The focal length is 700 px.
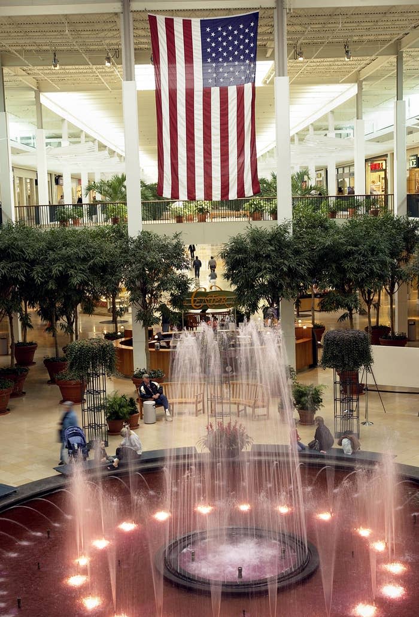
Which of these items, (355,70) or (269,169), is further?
(269,169)

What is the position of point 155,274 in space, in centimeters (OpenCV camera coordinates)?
(-136, -84, 1750)

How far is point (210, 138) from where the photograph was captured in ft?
56.3

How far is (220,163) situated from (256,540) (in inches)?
419

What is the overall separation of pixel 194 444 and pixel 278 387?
3.66 meters

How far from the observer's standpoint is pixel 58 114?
3100cm

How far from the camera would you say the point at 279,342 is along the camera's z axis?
728 inches

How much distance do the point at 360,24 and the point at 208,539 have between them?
1699 centimetres

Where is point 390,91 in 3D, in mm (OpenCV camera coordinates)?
(8408, -10089, 32375)

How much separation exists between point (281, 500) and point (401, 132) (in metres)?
15.7

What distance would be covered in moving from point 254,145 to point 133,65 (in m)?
3.75

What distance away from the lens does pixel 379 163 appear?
4053 centimetres

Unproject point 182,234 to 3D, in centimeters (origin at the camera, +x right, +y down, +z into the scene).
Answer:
(-81, -220, 2070)

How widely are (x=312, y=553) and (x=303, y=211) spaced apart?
50.1 feet

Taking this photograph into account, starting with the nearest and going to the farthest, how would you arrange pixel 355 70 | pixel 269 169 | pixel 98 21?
1. pixel 98 21
2. pixel 355 70
3. pixel 269 169

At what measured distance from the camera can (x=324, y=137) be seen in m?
29.1

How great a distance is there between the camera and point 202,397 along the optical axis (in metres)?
15.5

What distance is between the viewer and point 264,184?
3197 centimetres

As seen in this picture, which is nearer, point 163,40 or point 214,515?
point 214,515

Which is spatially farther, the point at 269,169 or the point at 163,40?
the point at 269,169

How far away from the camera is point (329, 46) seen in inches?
914

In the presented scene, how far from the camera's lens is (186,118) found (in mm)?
17156

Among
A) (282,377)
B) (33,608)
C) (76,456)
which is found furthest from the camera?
(282,377)
